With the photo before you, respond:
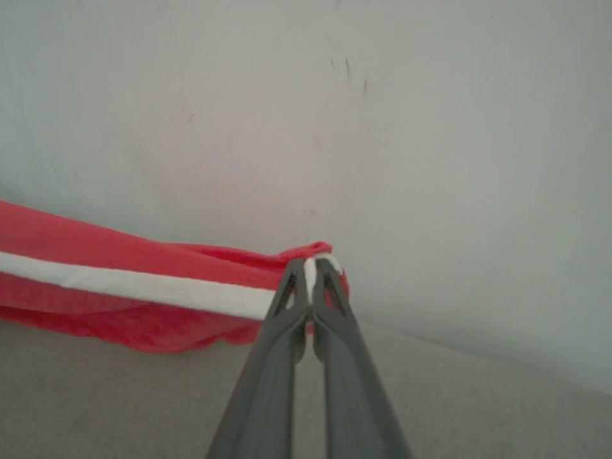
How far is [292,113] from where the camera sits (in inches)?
11.49

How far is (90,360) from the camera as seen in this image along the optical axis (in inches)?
10.15

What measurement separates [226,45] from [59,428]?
0.320 metres

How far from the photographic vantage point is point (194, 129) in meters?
0.329

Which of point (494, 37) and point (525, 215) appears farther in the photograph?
point (525, 215)

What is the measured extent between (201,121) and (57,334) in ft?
0.770

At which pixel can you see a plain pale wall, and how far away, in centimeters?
[415, 127], 27.0 centimeters

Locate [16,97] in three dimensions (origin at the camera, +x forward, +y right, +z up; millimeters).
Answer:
(366, -347, 158)

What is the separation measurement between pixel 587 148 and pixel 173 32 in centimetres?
36.2

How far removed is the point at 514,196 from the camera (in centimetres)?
28.3

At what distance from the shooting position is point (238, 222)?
395 millimetres

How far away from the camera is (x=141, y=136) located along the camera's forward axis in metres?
0.354

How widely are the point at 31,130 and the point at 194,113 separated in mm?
247

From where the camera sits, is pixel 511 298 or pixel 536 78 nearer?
pixel 536 78

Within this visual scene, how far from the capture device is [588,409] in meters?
0.308

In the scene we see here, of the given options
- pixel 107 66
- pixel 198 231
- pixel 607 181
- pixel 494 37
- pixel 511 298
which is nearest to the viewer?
pixel 494 37

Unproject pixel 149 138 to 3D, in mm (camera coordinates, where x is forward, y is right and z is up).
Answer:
(352, -175, 102)

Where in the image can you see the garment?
(64,268)

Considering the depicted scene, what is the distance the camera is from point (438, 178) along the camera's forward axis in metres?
0.293
